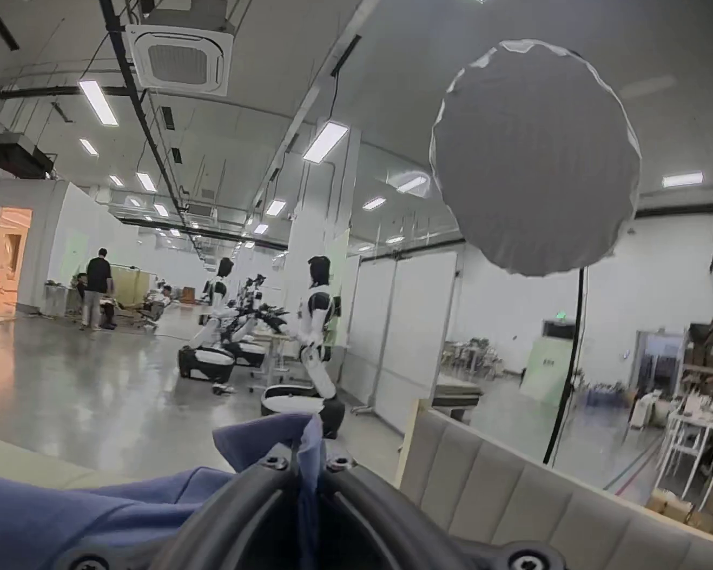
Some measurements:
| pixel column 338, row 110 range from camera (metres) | 6.00 |
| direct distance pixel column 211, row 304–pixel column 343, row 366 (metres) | 2.09 |
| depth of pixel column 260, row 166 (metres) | 7.83 |
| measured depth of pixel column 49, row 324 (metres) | 3.88 |
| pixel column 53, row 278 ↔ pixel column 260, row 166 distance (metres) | 6.02 |
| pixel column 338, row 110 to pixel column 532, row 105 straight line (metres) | 6.10 |
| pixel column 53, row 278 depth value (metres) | 4.49 |
